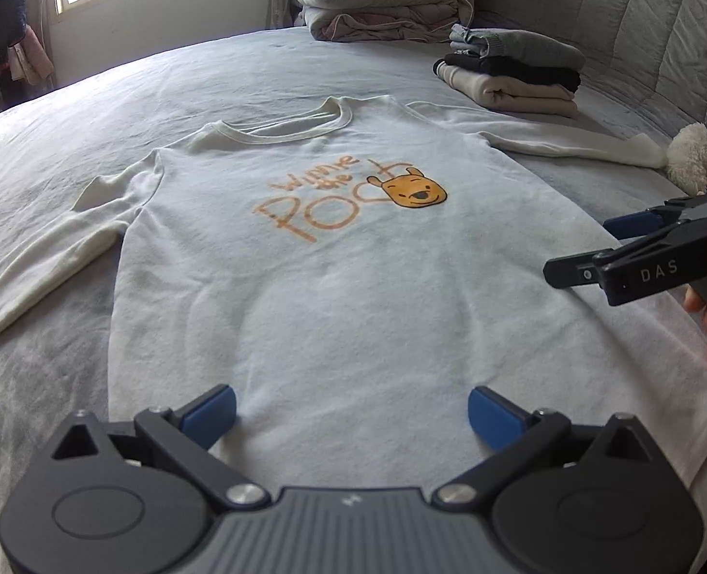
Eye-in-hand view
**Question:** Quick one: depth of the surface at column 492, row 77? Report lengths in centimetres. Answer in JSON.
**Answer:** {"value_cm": 42.5}

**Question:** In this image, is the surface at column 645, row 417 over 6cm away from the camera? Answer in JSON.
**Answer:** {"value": true}

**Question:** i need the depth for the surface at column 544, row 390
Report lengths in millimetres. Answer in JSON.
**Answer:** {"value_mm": 152}

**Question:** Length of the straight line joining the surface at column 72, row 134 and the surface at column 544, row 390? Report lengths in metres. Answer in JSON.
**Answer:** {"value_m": 0.719}

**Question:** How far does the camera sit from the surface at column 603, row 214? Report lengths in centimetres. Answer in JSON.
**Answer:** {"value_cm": 26.9}

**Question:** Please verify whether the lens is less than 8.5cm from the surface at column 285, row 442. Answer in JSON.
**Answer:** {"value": false}

